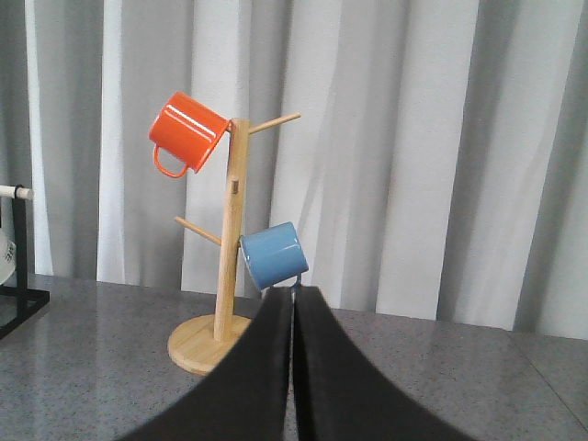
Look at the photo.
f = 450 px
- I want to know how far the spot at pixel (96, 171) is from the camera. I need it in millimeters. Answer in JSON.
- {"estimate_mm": 718}
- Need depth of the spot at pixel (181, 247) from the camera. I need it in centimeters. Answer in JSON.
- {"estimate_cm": 74.3}
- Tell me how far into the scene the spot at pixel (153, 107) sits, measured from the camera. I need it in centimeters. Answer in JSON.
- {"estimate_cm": 68.4}
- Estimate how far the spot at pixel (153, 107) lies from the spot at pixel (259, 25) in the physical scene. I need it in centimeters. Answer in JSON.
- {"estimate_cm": 19.9}
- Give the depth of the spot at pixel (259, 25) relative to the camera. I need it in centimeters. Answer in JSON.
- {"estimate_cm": 63.2}
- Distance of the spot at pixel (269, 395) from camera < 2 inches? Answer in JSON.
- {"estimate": false}
